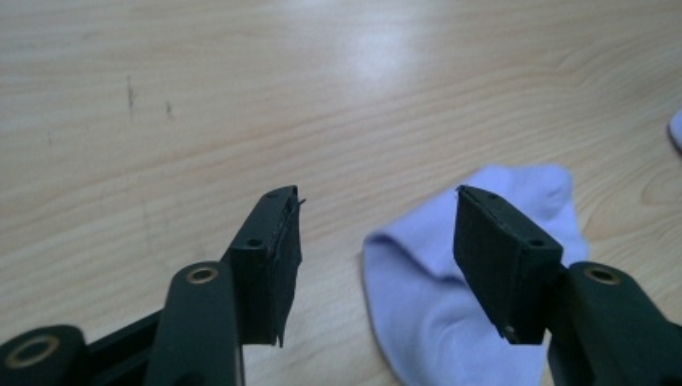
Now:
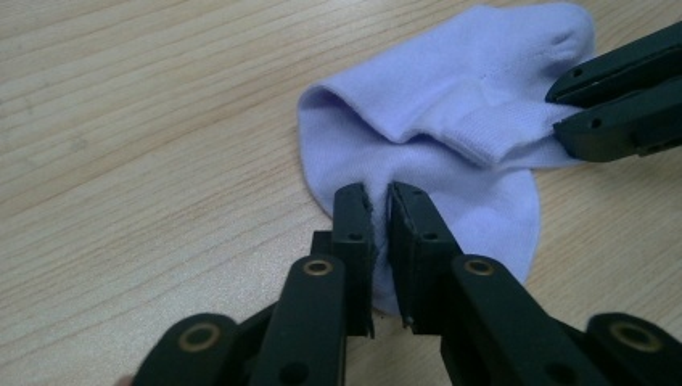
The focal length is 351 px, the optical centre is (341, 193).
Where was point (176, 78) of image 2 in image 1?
hidden
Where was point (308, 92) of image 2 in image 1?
[374, 234]
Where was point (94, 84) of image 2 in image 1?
[212, 206]
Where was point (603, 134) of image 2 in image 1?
moved
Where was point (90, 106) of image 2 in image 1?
[209, 224]
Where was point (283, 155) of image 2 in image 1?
[349, 275]
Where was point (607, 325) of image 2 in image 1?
on the gripper
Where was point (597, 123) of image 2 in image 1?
moved
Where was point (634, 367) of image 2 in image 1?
on the gripper
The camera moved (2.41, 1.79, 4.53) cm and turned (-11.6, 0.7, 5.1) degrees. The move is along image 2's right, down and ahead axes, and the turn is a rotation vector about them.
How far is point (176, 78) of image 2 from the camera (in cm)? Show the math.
Same point in image 1: hidden, so can't triangulate
Depth by eye ≈ 13.3 cm
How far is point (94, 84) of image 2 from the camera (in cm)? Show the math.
Same point in image 1: (212, 206)
Lens distortion: small
Corrected for the turn = (212, 206) rotated by (11.6, -0.7, -5.1) degrees = (204, 146)
Disparity in x = 204 - 94 = 110 px
Pixels from centre = 204 - 341 = -137 px
Depth = (focal length · move right - pixels from centre · move ahead) / disparity = (351 · 2.41 - (-137) · 4.53) / 110 = (845.91 - (-620.61)) / 110 = 1466.52 / 110 = 13.3 cm
